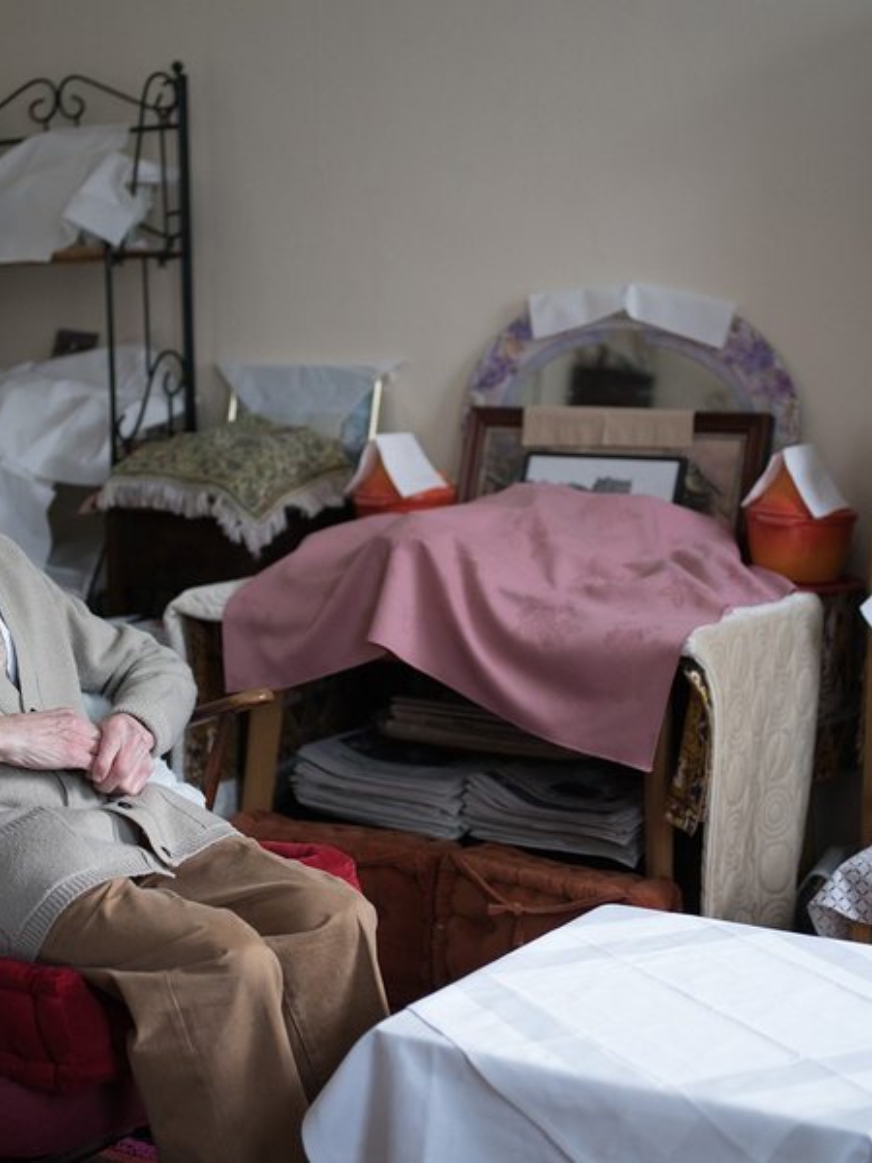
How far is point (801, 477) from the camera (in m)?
3.490
